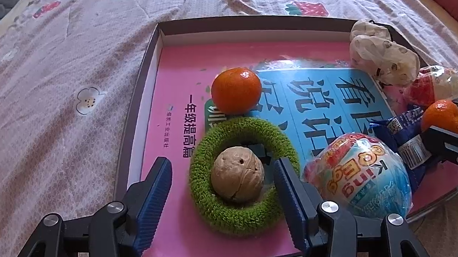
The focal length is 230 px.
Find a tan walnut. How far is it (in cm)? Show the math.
Pixel: (237, 179)
Edges: (210, 175), (264, 175)
Apparent size = 264 - 210 = 54 px
Real size: about 3.1 cm
Distance = focal length * real size / apparent size = 230 * 3.1 / 54 = 13.2 cm
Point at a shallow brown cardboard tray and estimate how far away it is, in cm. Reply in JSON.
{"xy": [139, 86], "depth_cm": 17.5}
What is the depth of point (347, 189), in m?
0.095
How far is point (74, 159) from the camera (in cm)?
15.4
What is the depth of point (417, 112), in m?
0.147
